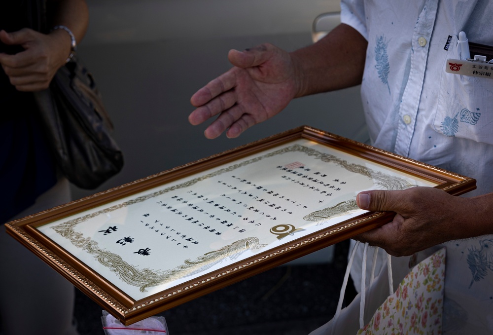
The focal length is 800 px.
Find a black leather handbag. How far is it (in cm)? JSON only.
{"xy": [79, 127], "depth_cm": 136.1}
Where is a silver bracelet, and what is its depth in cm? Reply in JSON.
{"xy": [71, 41], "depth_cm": 132.5}
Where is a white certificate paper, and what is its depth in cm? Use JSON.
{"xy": [220, 215], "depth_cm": 102.4}
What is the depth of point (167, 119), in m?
1.66
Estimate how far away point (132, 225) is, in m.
1.02
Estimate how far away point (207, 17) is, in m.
1.63
